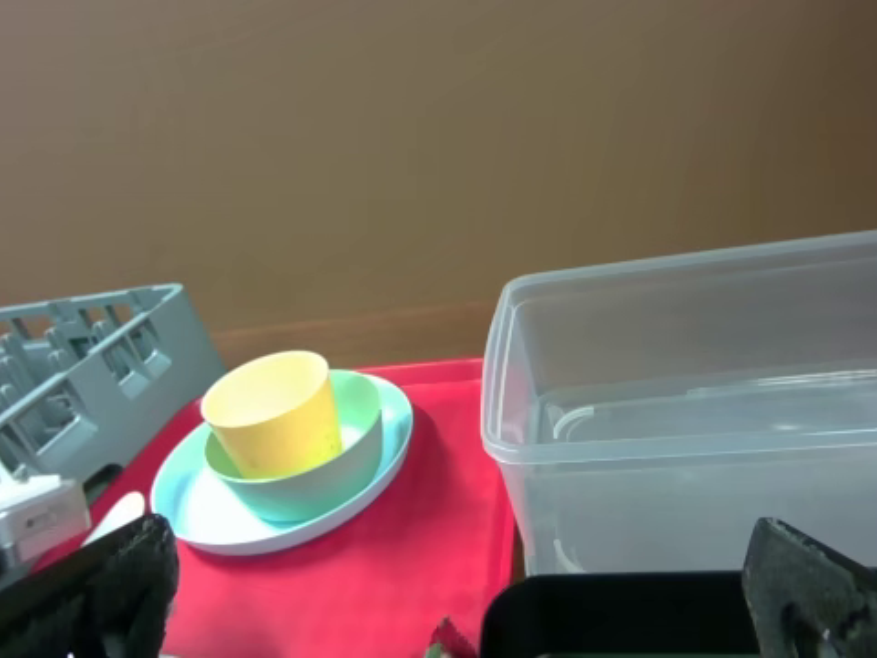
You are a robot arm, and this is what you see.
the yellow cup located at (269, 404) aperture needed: 68 mm
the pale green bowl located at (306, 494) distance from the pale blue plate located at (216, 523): 77 mm
